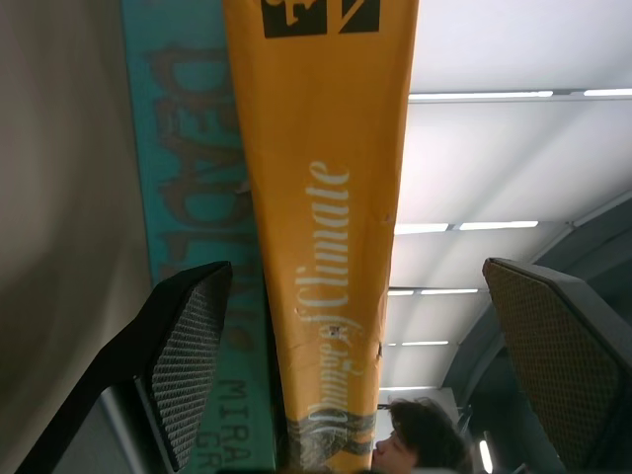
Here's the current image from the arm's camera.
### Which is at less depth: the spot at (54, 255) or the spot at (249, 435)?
spot at (54, 255)

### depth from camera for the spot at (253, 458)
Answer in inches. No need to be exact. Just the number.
5

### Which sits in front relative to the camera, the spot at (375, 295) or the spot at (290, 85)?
spot at (290, 85)

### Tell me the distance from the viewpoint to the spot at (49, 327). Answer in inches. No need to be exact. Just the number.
3

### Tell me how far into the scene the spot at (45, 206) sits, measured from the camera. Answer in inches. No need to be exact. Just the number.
3

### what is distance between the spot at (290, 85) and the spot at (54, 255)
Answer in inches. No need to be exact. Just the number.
2

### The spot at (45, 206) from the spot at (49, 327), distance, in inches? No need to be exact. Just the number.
1

